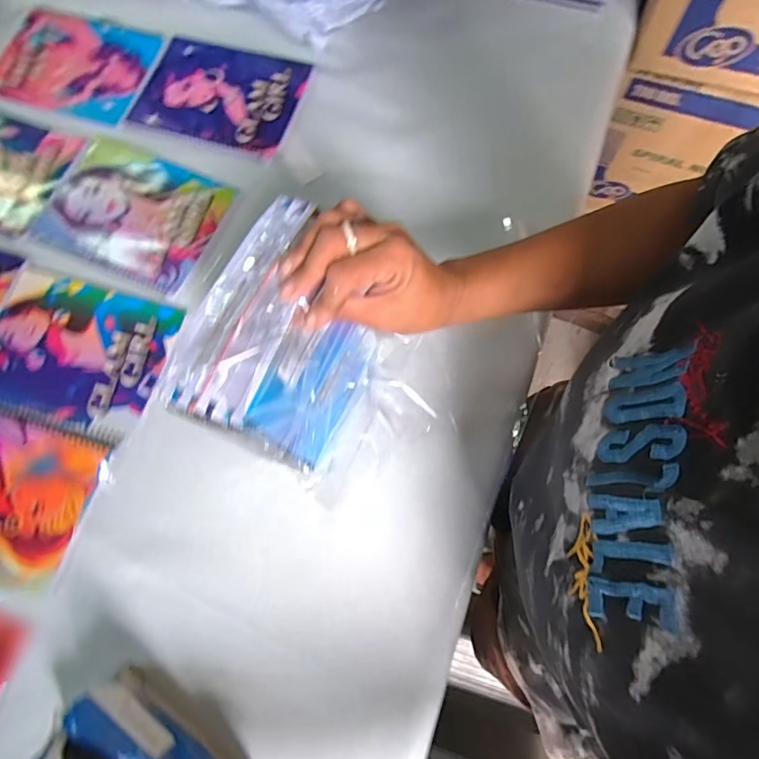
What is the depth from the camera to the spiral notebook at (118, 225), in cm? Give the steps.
Opposite edges: (60, 182), (207, 244)
True size across the view ≈ 18.1 cm
Apparent size = √((207 - 60)² + (244 - 182)²) = 160 px
Focal length ≈ 490 px
Depth = focal length · true size / apparent size = 490 · 18.1 / 160 = 55.4 cm
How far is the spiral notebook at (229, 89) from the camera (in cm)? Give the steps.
Opposite edges: (149, 77), (294, 113)
True size across the view ≈ 18.1 cm
Apparent size = √((294 - 149)² + (113 - 77)²) = 149 px
Depth = focal length · true size / apparent size = 490 · 18.1 / 149 = 59.5 cm
